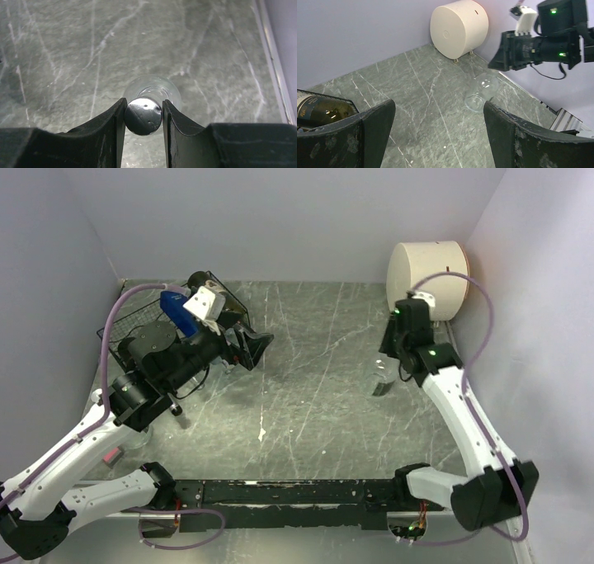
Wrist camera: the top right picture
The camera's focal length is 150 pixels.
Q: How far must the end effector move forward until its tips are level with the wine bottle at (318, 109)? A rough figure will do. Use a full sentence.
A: Only counting the approach direction, the wine bottle at (318, 109) is forward of the fingertip plane by 3 inches.
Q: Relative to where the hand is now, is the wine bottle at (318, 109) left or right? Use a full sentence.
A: Aligning the TCP with the wine bottle at (318, 109) requires a shift to the left.
